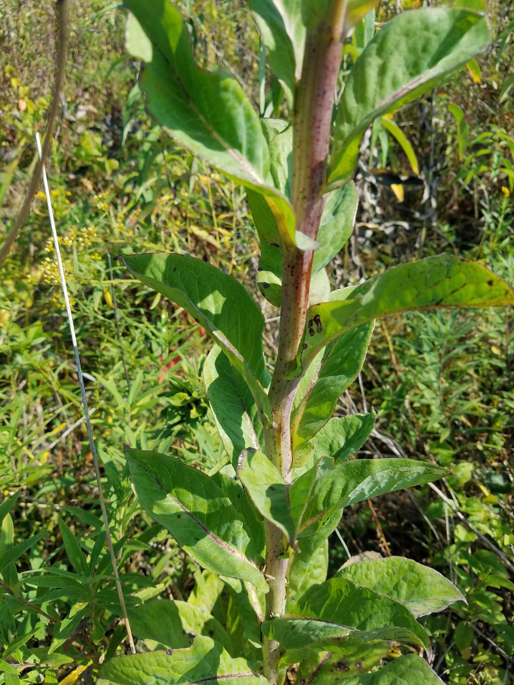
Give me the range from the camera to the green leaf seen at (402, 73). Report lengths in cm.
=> It's 36.6 cm away.
